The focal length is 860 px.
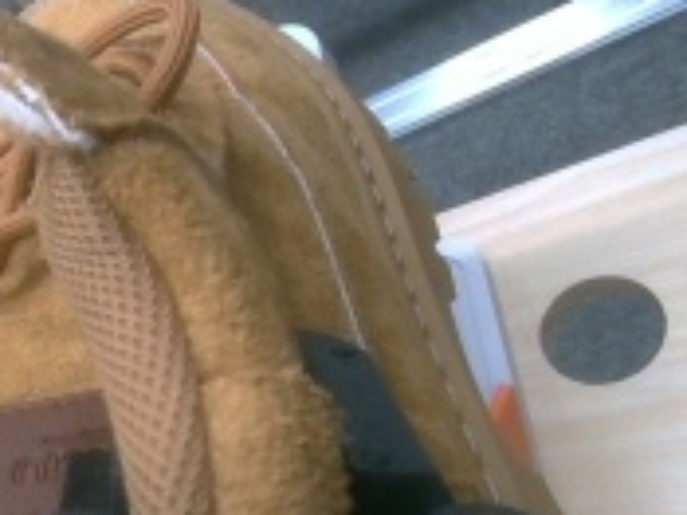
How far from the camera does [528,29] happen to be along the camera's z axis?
4.383 ft

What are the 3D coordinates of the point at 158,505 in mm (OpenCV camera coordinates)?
(-15, 21, 69)

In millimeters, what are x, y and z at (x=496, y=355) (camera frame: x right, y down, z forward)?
(66, 45, 403)

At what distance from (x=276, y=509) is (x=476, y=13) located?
1376 millimetres

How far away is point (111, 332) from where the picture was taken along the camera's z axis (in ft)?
0.25

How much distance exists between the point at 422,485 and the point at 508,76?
128.3 centimetres

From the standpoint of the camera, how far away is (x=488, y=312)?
0.42 meters

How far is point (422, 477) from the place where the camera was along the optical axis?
0.266 feet

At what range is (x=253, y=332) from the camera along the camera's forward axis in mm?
77

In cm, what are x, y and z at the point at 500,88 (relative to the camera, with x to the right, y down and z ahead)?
(21.5, -23.9, 133.3)

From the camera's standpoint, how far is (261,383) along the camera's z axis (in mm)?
74

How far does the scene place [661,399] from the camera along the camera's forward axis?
37.2 centimetres

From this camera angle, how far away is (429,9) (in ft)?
4.67

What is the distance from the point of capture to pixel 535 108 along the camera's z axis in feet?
4.25
